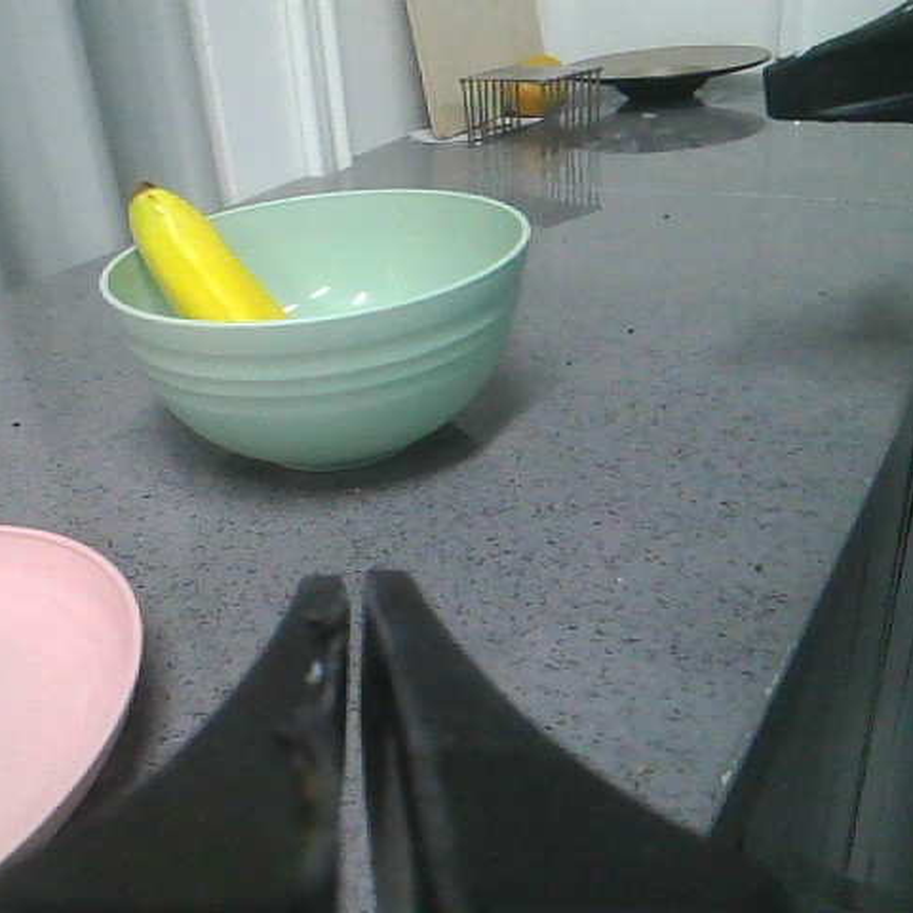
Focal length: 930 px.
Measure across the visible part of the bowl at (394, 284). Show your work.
Real size: about 15.5 cm
Edges: (138, 355), (514, 308)
Size in the image = sqrt((514 - 138)^2 + (355 - 308)^2) = 379 px
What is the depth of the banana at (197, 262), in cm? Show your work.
Real size: about 3.5 cm
Edges: (164, 290), (223, 241)
Size in the image = sqrt((223 - 164)^2 + (290 - 241)^2) = 77 px
Distance = focal length * real size / size in the image = 930 * 3.5 / 77 = 42.3 cm
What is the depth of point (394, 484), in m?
0.42
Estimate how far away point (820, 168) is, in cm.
84.0
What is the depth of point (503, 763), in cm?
7.0
